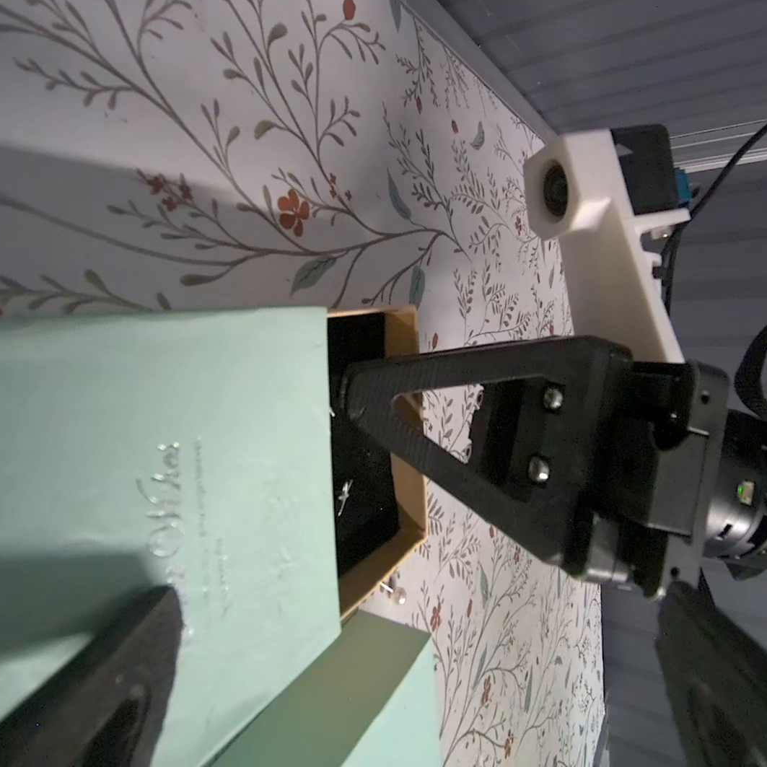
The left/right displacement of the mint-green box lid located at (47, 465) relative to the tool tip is 6.0cm to the left.
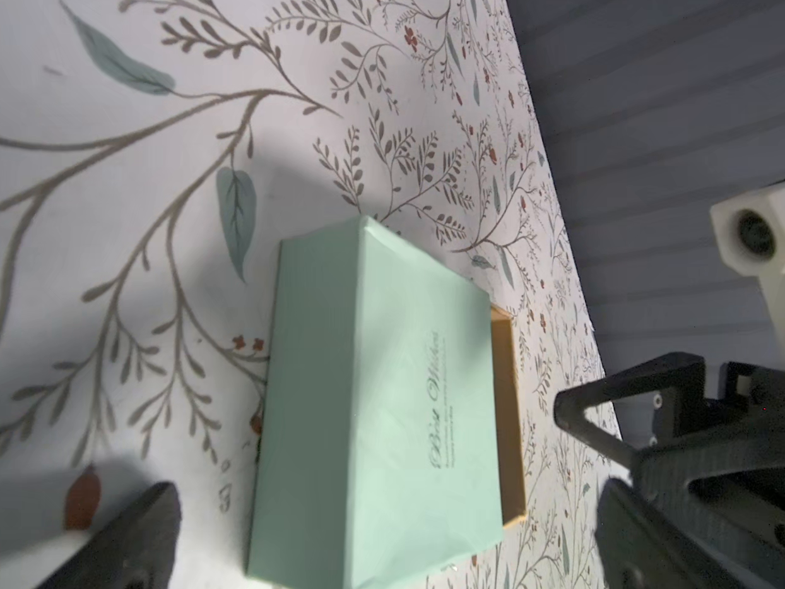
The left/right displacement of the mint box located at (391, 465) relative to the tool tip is 0.2cm to the right.
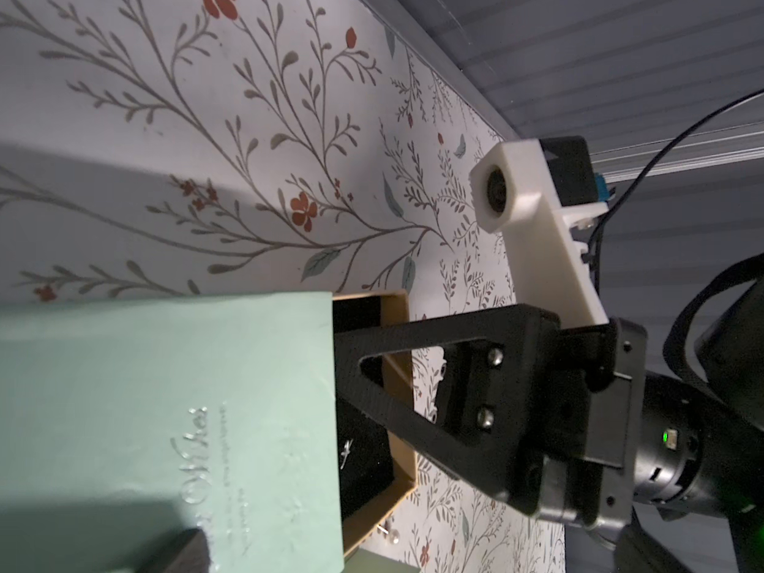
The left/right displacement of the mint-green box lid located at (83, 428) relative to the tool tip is 6.1cm to the left.
